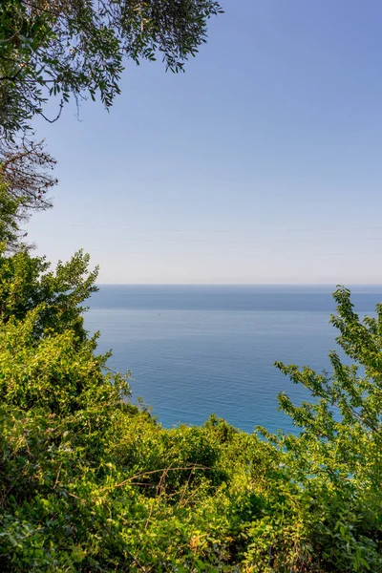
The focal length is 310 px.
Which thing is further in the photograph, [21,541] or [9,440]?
[9,440]

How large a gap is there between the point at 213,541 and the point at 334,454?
7773 mm

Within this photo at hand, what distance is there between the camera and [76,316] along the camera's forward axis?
12.9 meters

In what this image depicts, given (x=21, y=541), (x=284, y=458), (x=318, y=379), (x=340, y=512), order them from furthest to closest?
(x=318, y=379)
(x=284, y=458)
(x=340, y=512)
(x=21, y=541)

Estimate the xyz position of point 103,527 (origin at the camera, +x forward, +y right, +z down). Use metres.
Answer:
(3.29, -0.92, 2.55)

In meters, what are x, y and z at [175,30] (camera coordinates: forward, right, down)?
(5.59, -0.28, -4.60)

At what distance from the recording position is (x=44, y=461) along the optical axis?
12.6 ft

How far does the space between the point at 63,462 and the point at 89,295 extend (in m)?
10.4

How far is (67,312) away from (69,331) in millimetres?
5417

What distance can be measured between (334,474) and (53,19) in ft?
33.6

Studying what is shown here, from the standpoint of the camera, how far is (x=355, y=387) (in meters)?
11.3

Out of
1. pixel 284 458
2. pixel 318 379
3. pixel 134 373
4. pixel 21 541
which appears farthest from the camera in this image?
pixel 134 373

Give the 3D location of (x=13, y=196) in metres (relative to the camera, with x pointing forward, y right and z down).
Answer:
(13.72, -7.80, -3.97)

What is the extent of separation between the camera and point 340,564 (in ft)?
9.95

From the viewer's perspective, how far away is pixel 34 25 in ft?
12.6

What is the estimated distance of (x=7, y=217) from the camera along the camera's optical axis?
45.8ft

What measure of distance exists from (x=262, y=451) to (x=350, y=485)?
1174 cm

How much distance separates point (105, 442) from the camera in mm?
5645

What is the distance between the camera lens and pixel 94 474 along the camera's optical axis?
15.1 feet

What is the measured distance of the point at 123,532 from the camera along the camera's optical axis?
3.23 meters

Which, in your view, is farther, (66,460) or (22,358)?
(22,358)

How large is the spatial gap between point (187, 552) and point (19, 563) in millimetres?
1607
